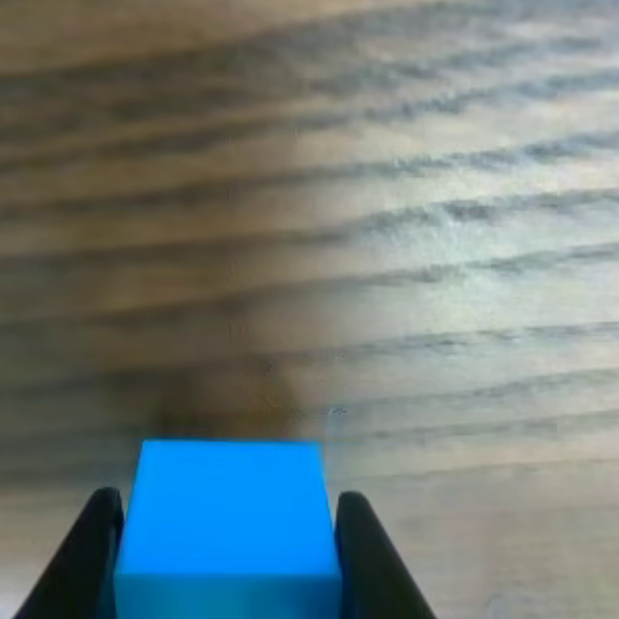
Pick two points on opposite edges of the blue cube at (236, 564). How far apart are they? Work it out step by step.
Physical size ≈ 2.4 cm
Endpoints: (118, 564), (337, 564)
Size in the image = 337 - 118 = 219 px
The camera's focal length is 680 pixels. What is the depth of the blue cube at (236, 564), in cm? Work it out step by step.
Depth = focal length · physical size / size in the image = 680 · 2.4 / 219 = 7.5 cm
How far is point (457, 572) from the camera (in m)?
0.12
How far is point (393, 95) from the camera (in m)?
0.09
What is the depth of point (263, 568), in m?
0.07
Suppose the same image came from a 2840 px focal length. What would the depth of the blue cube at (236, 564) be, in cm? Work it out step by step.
Depth = focal length · physical size / size in the image = 2840 · 2.4 / 219 = 31.1 cm
